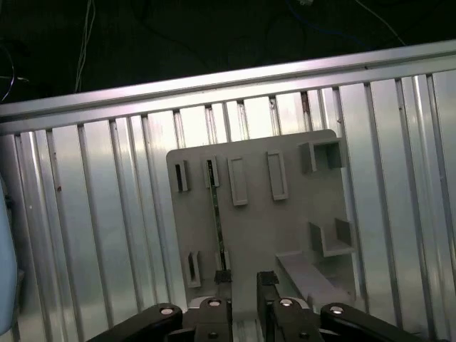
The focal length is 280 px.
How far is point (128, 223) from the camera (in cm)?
34.9
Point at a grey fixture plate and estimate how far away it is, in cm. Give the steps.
Location: (269, 209)
Edge pixels: (178, 238), (346, 216)
Apparent span = √((346 - 178)² + (238 - 216)²) = 169 px
Actual span ≈ 20.5 cm
Depth = focal length · actual span / apparent span = 280 · 20.5 / 169 = 34.0 cm
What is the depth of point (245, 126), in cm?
35.0
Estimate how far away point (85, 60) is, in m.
1.156
